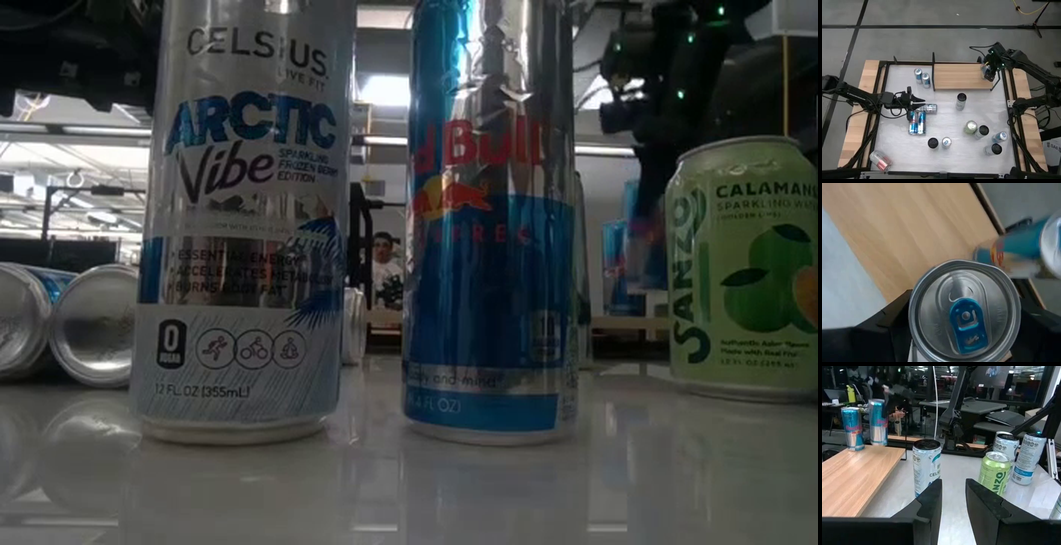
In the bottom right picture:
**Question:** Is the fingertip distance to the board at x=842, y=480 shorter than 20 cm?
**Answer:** no

